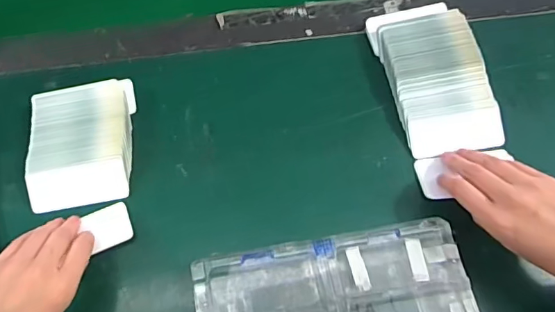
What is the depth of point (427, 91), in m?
0.412
